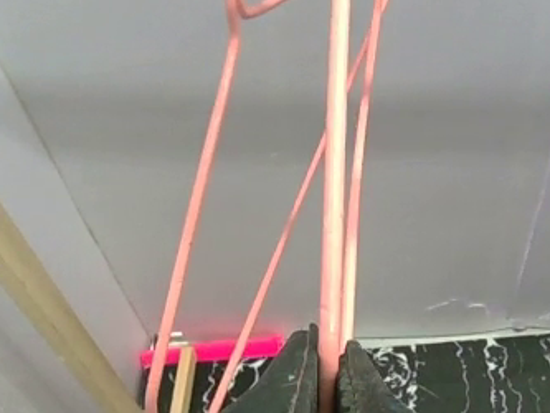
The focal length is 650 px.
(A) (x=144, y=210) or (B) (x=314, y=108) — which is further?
(A) (x=144, y=210)

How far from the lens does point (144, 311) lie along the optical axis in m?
0.701

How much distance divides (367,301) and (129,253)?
0.244 metres

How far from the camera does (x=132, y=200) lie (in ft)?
1.907

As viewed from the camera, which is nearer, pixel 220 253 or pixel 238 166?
pixel 238 166

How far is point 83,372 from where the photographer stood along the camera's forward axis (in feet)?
1.436

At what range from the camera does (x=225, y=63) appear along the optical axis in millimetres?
476

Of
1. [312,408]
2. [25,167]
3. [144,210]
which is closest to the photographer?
[312,408]

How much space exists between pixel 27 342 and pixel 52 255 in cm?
8.3

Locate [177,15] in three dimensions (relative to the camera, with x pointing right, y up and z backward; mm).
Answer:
(-64, 126, -453)

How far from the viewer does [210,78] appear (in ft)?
1.598

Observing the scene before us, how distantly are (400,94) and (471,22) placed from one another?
7.4 cm

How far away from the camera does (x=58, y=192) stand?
555 millimetres

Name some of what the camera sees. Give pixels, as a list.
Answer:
- pink-red hanger (341,116)

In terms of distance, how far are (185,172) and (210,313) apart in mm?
200

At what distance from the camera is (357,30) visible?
45.5 centimetres

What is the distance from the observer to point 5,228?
1.158 feet

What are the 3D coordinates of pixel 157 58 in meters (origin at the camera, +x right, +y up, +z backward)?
(-0.081, 0.103, -0.477)
